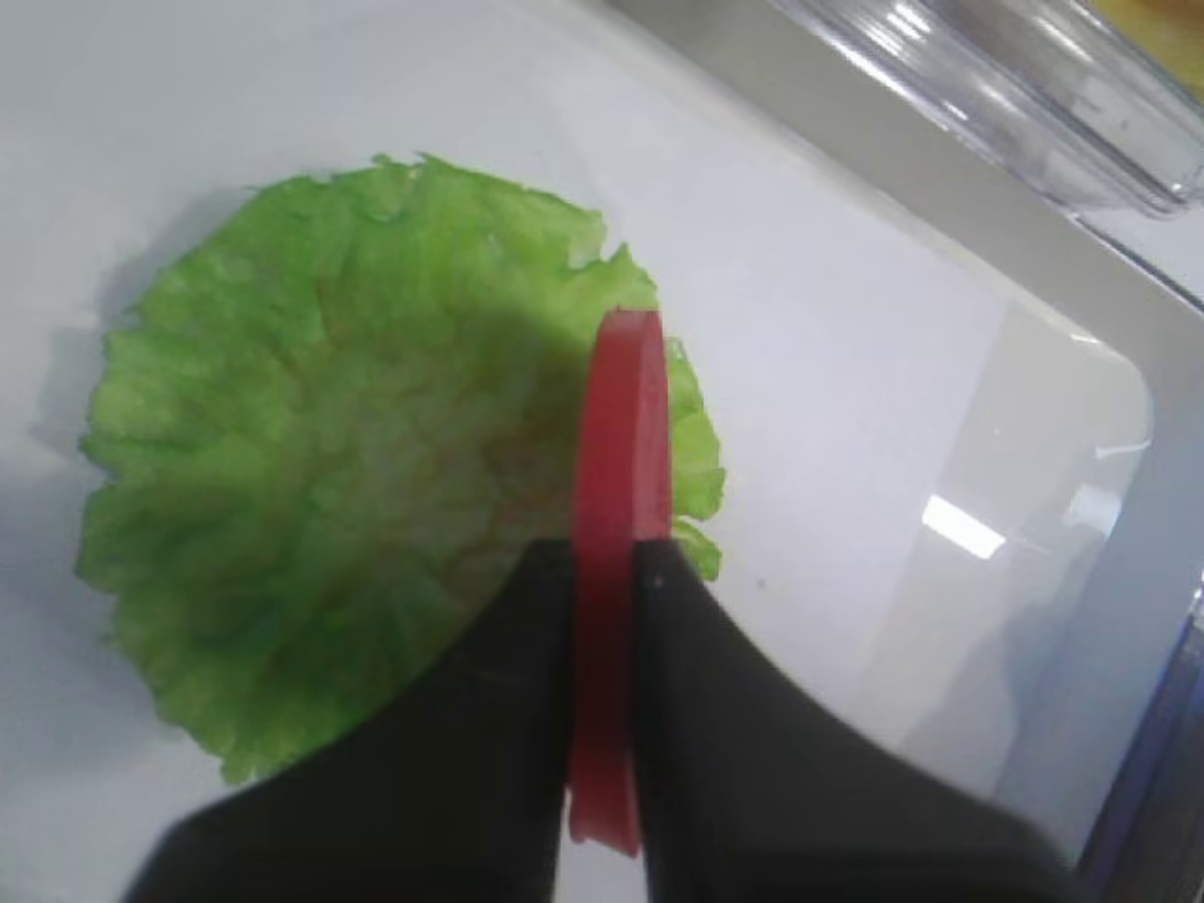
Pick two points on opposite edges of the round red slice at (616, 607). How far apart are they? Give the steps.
Real size ≈ 7.3 cm
Opposite edges: (604, 844), (633, 310)
Apparent size = √((633 − 604)² + (844 − 310)²) = 535 px
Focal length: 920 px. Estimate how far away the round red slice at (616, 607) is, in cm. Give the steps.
Depth = focal length × real size / apparent size = 920 × 7.3 / 535 = 12.6 cm
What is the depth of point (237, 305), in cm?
16.3
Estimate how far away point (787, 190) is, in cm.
21.9
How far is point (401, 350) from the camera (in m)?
0.17
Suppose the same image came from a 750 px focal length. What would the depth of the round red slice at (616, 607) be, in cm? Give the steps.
Depth = focal length × real size / apparent size = 750 × 7.3 / 535 = 10.2 cm
